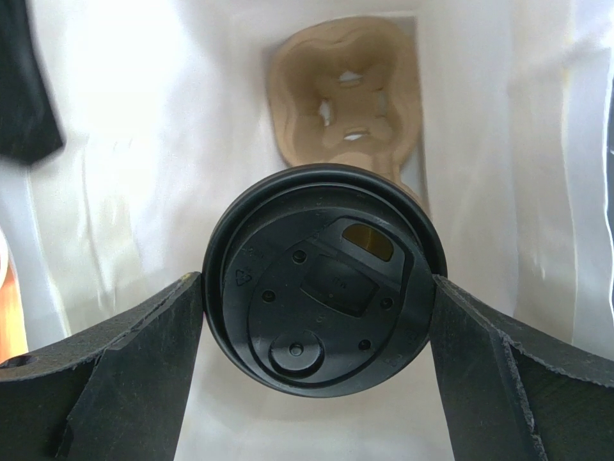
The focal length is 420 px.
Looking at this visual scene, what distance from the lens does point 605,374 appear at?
0.216ft

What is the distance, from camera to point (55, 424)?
0.211ft

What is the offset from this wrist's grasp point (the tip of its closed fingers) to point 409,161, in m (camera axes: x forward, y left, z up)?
(0.182, -0.078, 0.076)

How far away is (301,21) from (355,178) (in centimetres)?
24.4

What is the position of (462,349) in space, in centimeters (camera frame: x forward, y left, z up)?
(11.1, -4.2, -3.2)

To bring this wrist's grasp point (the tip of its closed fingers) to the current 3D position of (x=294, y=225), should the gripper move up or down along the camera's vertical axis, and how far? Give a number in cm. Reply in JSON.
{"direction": "up", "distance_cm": 2.2}

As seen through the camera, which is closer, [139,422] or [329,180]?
[139,422]

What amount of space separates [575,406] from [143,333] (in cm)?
8.6

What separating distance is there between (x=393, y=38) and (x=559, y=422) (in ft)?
0.97

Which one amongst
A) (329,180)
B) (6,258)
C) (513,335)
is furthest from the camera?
(6,258)

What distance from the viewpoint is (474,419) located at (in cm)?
10.2

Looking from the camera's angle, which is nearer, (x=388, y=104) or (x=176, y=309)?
(x=176, y=309)

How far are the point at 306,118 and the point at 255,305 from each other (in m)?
0.23

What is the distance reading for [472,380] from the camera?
0.10 meters

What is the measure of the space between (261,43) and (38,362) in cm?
31.2

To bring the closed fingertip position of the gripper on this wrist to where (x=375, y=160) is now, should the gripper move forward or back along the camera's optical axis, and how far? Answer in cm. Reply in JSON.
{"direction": "forward", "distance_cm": 17.9}

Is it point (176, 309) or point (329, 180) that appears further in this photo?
point (329, 180)

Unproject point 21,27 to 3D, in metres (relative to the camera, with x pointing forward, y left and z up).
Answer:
(0.092, 0.062, 0.044)

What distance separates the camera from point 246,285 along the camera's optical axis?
0.14m

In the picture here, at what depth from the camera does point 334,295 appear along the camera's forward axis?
5.42 inches

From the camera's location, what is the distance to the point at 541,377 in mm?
72

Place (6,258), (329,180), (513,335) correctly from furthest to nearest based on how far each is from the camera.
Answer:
(6,258)
(329,180)
(513,335)

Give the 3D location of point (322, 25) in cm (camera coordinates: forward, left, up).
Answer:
(31.2, -1.1, 15.4)

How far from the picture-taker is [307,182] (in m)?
0.14

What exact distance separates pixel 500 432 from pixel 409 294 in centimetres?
5.4

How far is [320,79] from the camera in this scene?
0.33 m

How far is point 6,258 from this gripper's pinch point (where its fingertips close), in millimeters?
274
